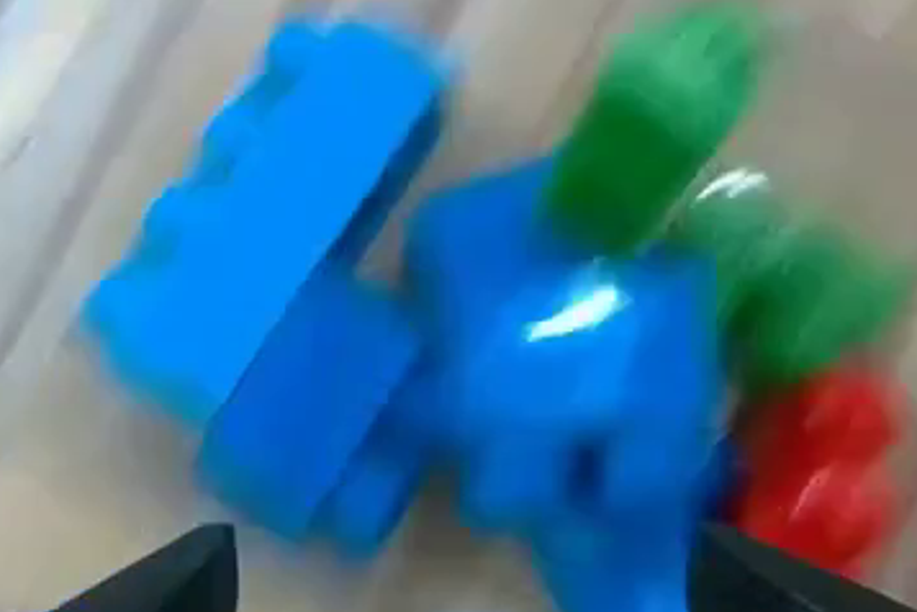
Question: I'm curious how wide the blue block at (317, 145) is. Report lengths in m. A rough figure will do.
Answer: 0.06 meters

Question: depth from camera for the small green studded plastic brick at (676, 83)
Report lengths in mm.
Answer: 181 millimeters

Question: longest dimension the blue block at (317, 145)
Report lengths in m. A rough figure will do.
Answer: 0.13 meters

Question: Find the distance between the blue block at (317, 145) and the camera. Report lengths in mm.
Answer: 240 millimeters

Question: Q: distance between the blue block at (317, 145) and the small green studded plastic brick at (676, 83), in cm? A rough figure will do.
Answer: 10 centimeters

